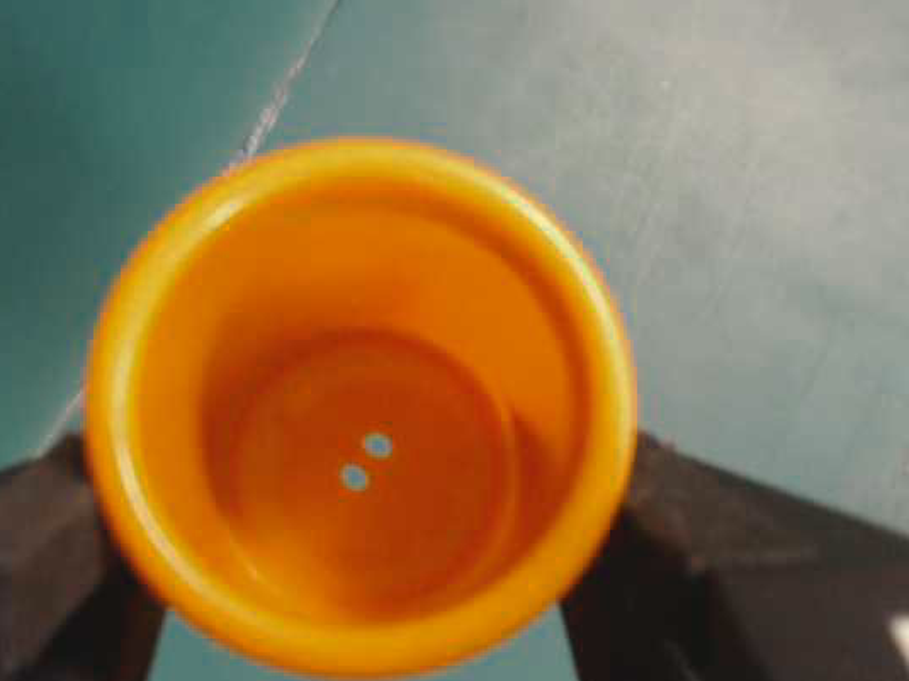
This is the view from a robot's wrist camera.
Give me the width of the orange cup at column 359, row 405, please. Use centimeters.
Something like 5.5 cm.
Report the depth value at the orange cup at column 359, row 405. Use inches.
Looks like 6.2 in.
